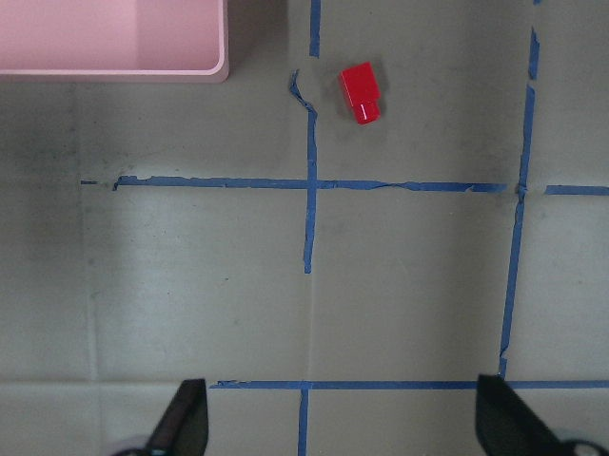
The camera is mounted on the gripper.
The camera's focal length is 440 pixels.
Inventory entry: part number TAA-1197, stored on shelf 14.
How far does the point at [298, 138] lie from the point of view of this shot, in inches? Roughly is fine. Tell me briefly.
That's 19 in.

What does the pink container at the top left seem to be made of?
Smooth plastic

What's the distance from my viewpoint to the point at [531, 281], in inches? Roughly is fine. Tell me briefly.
Around 21 in.

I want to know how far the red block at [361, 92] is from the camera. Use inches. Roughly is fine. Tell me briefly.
I'd estimate 18 in.

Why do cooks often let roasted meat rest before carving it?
Resting helps the meat hold on to its juices when it is cut.

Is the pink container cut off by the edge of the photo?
Yes, only part of the pink container is in the photo.

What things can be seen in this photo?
A small red object, part of a pink container, strips of blue tape on a grey surface, and two dark gripper fingers.

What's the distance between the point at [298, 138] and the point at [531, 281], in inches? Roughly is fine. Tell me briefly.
Straight line: 13 in.

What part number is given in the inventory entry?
TAA-1197

